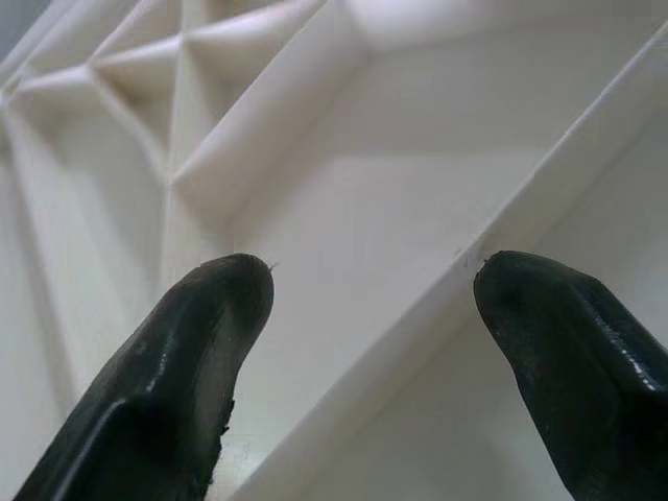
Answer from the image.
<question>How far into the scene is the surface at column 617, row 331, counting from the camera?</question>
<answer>2.4 in</answer>
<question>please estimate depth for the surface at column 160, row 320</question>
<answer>2.6 in</answer>
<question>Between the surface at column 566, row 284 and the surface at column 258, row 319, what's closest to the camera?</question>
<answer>the surface at column 566, row 284</answer>
